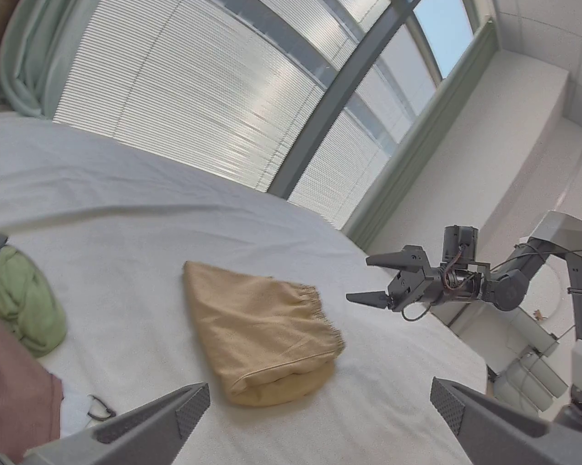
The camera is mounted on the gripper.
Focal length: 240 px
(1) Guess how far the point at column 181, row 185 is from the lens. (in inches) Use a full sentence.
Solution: The z-distance from the camera to the point at column 181, row 185 is 31.1 inches.
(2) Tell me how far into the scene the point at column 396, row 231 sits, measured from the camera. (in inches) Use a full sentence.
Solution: Along the camera's viewing axis, the point at column 396, row 231 is 83.1 inches out.
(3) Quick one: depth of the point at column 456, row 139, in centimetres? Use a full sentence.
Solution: Seen from the camera, the point at column 456, row 139 lies at a depth of 189.2 centimetres.
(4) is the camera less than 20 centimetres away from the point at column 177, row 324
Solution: no
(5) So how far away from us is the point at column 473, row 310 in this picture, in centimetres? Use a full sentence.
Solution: In camera coordinates, the point at column 473, row 310 has a depth of 194.7 centimetres.
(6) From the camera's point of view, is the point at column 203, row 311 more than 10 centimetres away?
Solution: yes
